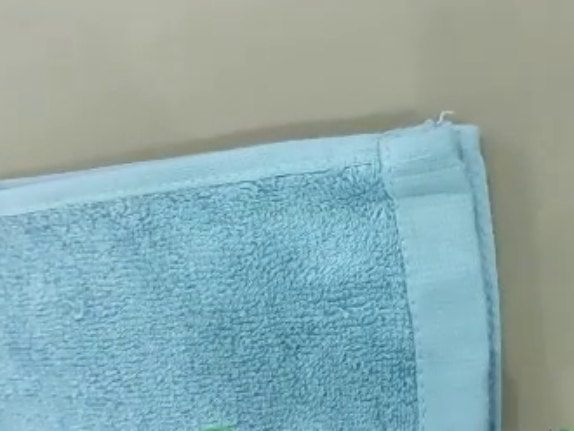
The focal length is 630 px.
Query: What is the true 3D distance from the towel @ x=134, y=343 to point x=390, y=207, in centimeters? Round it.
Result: 8 cm
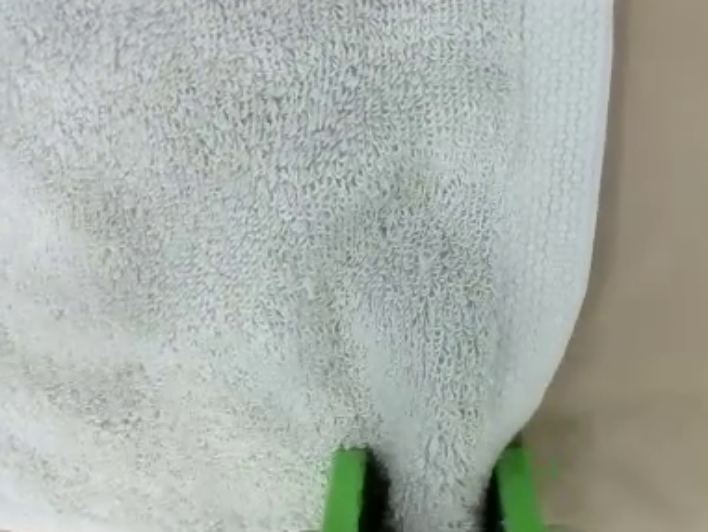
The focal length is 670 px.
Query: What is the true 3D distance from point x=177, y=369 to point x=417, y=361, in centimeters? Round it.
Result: 6 cm
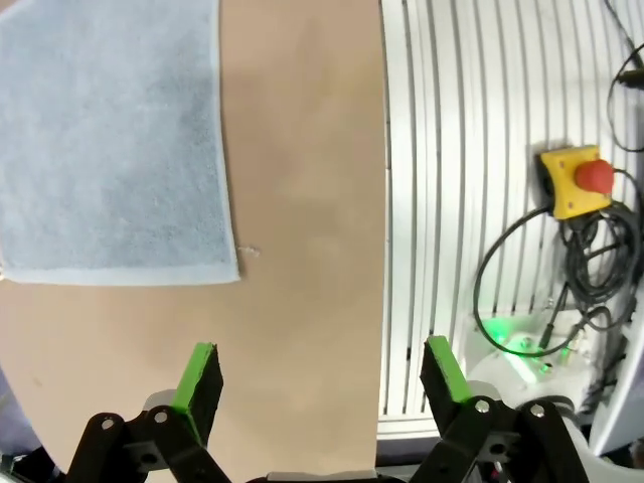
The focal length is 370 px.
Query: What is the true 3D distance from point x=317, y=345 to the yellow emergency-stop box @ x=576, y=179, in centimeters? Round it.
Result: 34 cm
